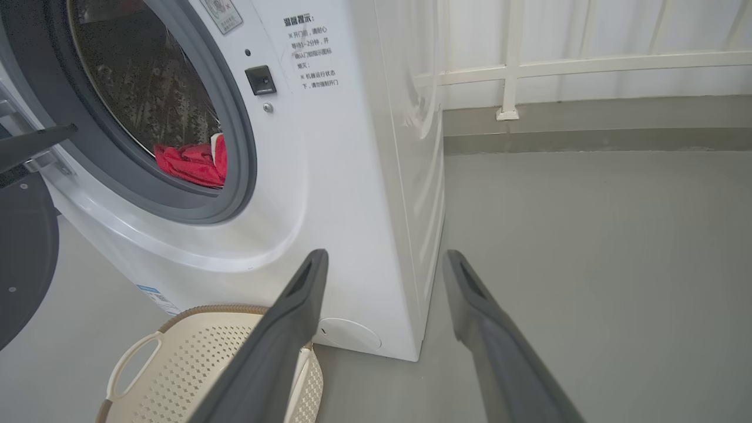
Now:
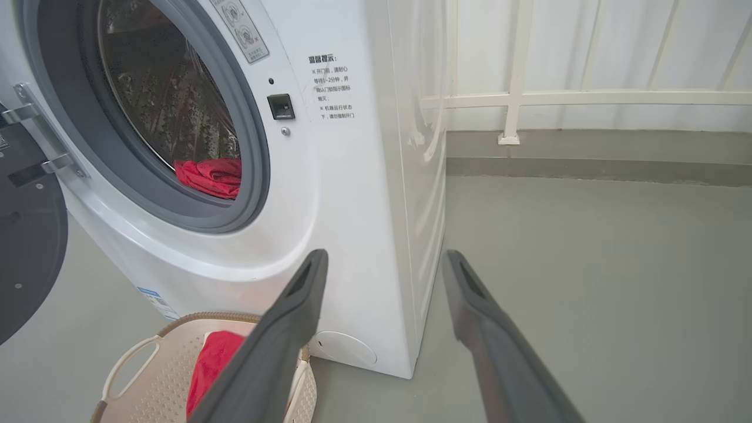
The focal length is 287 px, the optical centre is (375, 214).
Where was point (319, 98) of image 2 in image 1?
[299, 66]
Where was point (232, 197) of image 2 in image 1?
[220, 185]
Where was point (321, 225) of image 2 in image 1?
[313, 210]
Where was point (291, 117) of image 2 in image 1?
[272, 91]
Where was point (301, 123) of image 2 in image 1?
[282, 96]
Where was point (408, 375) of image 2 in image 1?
[413, 357]
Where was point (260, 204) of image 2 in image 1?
[249, 191]
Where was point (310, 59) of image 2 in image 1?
[285, 21]
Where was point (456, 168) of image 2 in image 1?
[454, 147]
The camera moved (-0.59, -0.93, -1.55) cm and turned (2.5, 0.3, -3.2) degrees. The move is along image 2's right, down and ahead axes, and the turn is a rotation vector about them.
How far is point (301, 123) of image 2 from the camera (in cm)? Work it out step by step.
Match in image 1: (282, 96)
Lens distortion: small
Corrected for the turn = (282, 96) rotated by (-2.5, -0.3, 3.2) degrees = (288, 105)
Shift in y = 105 − 123 = -18 px
Pixels from centre = 105 − 214 = -109 px
Depth = (focal length × move down − pixels from centre × move ahead) ÷ shift = (287 × (-0.93) − (-109) × (-1.55)) ÷ (-18) = (-266.91 − 168.95) ÷ (-18) = -435.86 ÷ (-18) = 24.2 cm
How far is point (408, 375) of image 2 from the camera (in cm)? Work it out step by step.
Match in image 1: (413, 357)
Lens distortion: small
Corrected for the turn = (413, 357) rotated by (-2.5, -0.3, 3.2) degrees = (404, 375)
Shift in x = 404 − 408 = -4 px, too small to triangulate
Depth ≈ 43.4 cm
